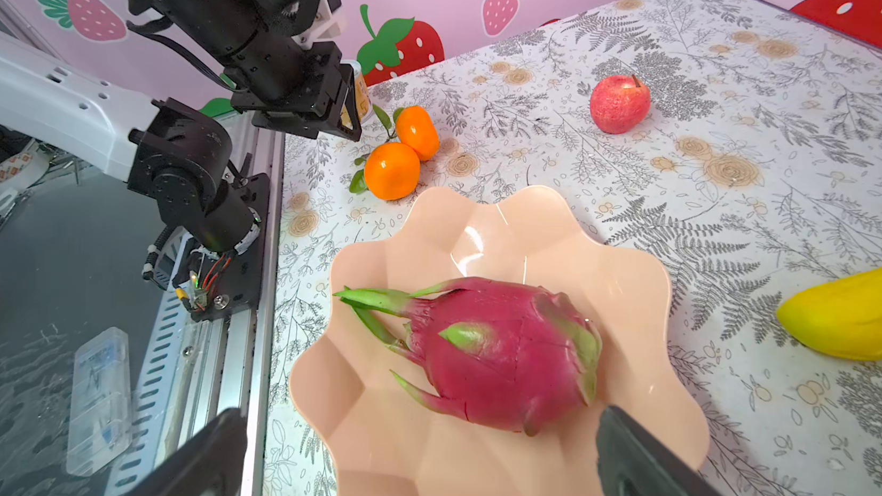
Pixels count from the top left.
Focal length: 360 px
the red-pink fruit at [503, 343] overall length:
15 centimeters.
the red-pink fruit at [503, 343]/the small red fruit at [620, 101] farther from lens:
The small red fruit.
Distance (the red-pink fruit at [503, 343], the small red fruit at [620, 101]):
30 centimeters.
